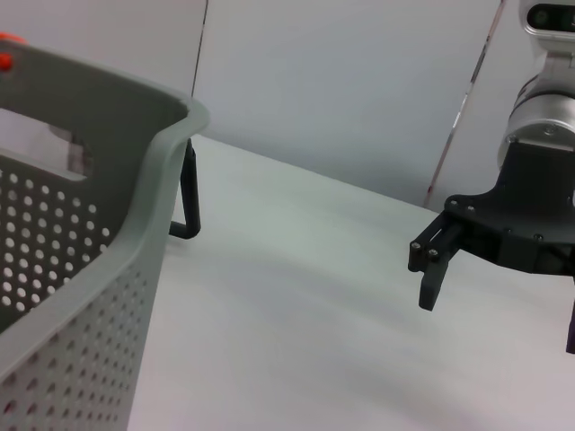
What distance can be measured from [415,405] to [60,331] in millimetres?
293

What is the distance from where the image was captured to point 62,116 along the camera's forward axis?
282 millimetres

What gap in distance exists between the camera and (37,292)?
32.4 cm

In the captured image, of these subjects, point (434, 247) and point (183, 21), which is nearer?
point (434, 247)

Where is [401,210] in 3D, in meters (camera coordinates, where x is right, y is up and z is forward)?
(0.161, 0.012, 0.736)

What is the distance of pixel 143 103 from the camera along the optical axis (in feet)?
0.87

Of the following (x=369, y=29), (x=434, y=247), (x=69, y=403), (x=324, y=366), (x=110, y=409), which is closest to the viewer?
(x=69, y=403)

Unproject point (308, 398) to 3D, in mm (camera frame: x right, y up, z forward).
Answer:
(19, -121, 372)

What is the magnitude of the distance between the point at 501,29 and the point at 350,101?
21.4cm

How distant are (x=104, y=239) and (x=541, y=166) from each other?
0.852 ft

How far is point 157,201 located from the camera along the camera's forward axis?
196 mm

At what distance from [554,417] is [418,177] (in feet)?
1.47

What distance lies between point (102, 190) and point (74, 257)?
1.86 inches

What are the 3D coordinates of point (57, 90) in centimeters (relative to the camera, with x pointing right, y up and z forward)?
(-11.3, 6.5, 27.8)

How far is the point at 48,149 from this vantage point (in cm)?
47.8

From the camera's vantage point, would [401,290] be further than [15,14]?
No

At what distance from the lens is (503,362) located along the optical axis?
1.533 feet

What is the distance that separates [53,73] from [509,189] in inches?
10.57

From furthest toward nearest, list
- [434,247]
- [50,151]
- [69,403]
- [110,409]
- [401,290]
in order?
1. [401,290]
2. [50,151]
3. [434,247]
4. [110,409]
5. [69,403]

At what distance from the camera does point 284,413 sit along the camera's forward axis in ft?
1.16

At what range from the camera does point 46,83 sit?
27.9 cm

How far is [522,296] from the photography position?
0.59m

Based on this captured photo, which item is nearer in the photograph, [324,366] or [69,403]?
[69,403]
